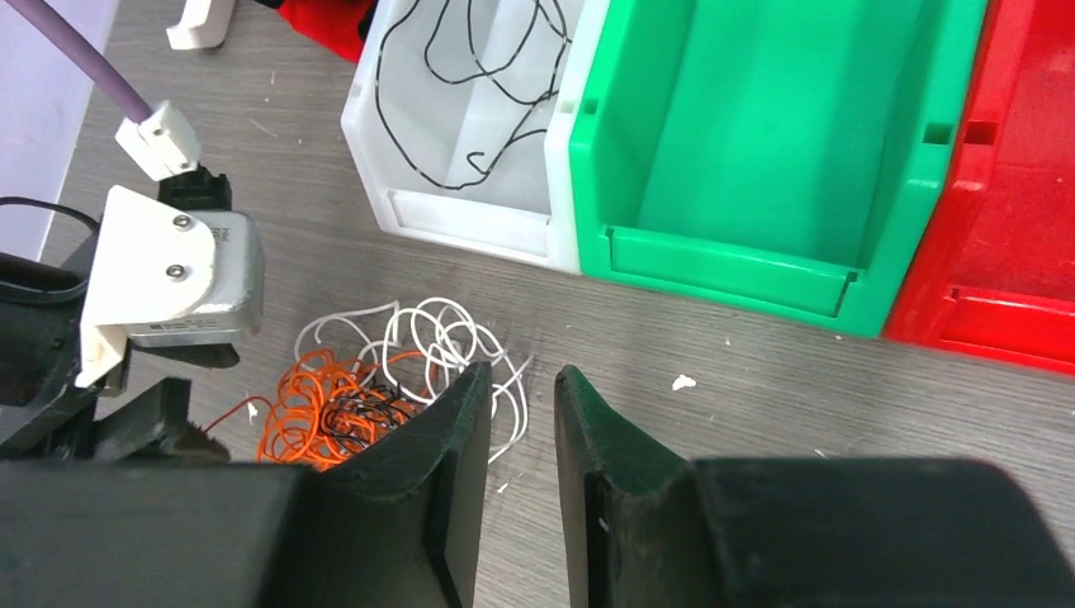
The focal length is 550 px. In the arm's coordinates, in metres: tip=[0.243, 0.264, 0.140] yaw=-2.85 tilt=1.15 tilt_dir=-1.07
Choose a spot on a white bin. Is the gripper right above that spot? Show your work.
White bin: pixel (495, 218)
Spot straight below the gripper: (635, 402)
Error right in the picture ≈ -0.051 m
Error up in the picture ≈ 0.085 m
Picture right, in the arm's axes = (cos(yaw), sin(yaw)) = (cos(-2.85), sin(-2.85)) = (-0.958, -0.287)
Picture up, in the arm's axes = (-sin(yaw), cos(yaw)) = (0.287, -0.958)
Move = error right × picture right + error up × picture up = -0.051 × (-0.958, -0.287) + 0.085 × (0.287, -0.958) = (0.073, -0.067) m
Goal = tip + move = (0.243, 0.264) + (0.073, -0.067) = (0.316, 0.197) m
Length of the move = √(0.073² + (-0.067)²) = 0.099 m
Lined up (within 0.02 m)? 0.099 ≥ 0.02, so no
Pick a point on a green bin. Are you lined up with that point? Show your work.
Green bin: pixel (767, 126)
Spot straight below the gripper: (635, 402)
Error right in the picture ≈ 0.071 m
Error up in the picture ≈ 0.125 m
Picture right, in the arm's axes = (cos(yaw), sin(yaw)) = (cos(-2.85), sin(-2.85)) = (-0.958, -0.287)
Picture up, in the arm's axes = (-sin(yaw), cos(yaw)) = (0.287, -0.958)
Move = error right × picture right + error up × picture up = 0.071 × (-0.958, -0.287) + 0.125 × (0.287, -0.958) = (-0.032, -0.140) m
Goal = tip + move = (0.243, 0.264) + (-0.032, -0.140) = (0.211, 0.124) m
Length of the move = √((-0.032)² + (-0.140)²) = 0.144 m
Lined up (within 0.02 m)? 0.144 ≥ 0.02, so no
